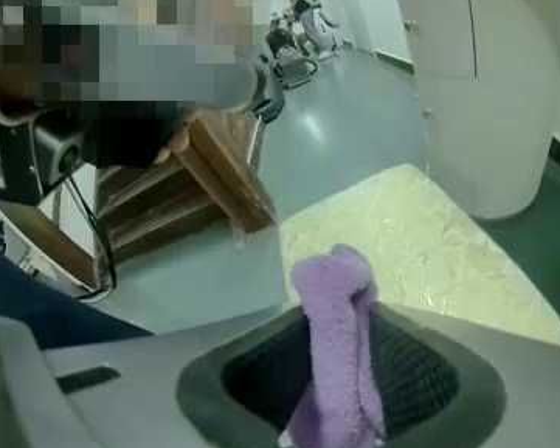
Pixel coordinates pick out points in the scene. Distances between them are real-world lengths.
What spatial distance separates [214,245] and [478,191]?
1.15 meters

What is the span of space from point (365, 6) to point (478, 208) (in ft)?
7.99

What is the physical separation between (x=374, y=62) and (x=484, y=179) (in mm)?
2253

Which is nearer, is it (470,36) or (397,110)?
(470,36)

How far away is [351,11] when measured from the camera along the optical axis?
6.971 feet

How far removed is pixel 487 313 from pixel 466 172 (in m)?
0.49

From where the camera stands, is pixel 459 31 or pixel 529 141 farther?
pixel 529 141

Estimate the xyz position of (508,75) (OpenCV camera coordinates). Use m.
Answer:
(0.406, -0.269, 0.243)

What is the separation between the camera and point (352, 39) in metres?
2.69

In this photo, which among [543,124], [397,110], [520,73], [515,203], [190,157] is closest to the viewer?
[520,73]

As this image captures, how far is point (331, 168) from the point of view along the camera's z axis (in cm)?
116.1

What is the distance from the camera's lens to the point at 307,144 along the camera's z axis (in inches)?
56.46

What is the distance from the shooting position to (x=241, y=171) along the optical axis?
0.92 metres

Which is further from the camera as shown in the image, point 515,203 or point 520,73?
point 515,203

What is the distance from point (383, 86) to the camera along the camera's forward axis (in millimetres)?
1508

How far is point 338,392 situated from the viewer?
0.287 feet

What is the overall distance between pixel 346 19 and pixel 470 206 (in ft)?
11.19

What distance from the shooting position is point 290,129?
1706mm

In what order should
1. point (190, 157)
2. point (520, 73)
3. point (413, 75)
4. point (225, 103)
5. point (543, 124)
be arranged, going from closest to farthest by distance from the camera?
point (225, 103), point (520, 73), point (543, 124), point (190, 157), point (413, 75)

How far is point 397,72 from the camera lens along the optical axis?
5.172ft

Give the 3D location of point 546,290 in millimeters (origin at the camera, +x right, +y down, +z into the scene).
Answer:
(663, 210, 359)

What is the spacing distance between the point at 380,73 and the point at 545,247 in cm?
196.9

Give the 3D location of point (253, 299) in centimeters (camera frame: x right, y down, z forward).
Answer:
(-10.4, 28.7, 90.3)
